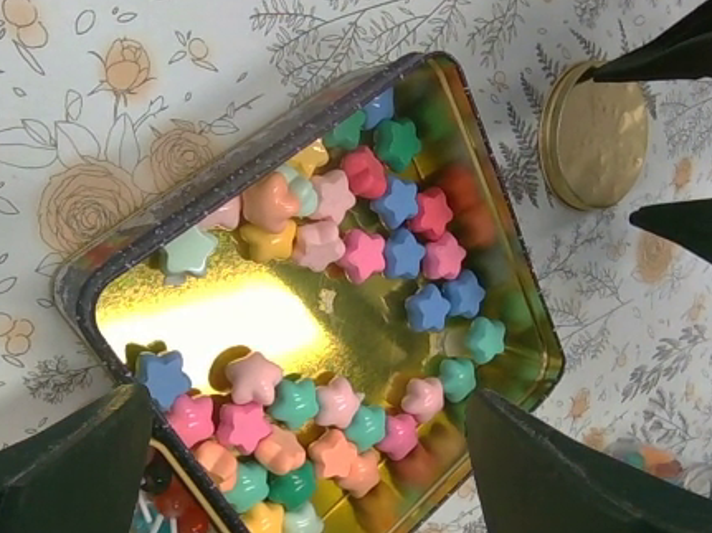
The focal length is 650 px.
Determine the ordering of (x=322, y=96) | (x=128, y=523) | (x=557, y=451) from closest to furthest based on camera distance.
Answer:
1. (x=557, y=451)
2. (x=128, y=523)
3. (x=322, y=96)

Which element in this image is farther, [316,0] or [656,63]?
[656,63]

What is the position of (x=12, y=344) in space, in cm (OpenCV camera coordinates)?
(-12.4, 2.8, 22.3)

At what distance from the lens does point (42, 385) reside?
230 mm

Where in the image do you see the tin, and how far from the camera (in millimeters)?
[539, 337], 322 millimeters

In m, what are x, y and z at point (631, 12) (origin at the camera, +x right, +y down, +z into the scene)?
(0.162, -0.149, 0.405)

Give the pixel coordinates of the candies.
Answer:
(349, 245)

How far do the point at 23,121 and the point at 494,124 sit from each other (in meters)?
0.229

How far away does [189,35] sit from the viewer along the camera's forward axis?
251 mm

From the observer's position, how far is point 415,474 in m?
0.309

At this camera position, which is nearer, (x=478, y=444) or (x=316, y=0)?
(x=478, y=444)

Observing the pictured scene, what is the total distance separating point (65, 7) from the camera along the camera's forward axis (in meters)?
0.225

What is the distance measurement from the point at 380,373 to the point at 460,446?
0.052 metres

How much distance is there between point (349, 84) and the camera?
0.852 feet

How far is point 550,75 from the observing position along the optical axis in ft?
1.215

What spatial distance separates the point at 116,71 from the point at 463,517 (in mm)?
296

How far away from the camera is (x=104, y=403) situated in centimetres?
12.4

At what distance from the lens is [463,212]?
310mm

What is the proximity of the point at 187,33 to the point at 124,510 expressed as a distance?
0.188m
